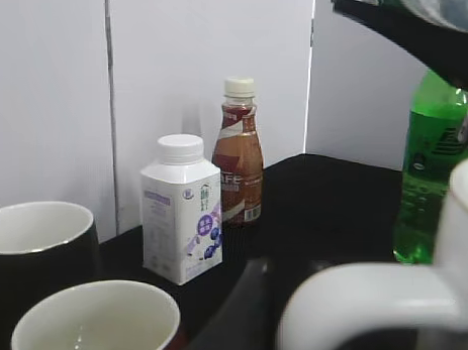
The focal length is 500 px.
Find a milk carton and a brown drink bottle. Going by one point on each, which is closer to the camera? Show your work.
Milk carton: pixel (182, 206), depth ≈ 44.3 cm
Brown drink bottle: pixel (238, 165), depth ≈ 56.7 cm
Depths: 44.3 < 56.7
Answer: milk carton
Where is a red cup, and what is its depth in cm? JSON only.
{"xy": [96, 342], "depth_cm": 29.3}
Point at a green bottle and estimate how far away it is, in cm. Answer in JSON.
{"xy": [430, 170], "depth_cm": 44.6}
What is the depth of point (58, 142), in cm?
46.8
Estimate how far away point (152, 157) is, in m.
0.576
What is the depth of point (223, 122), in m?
0.577
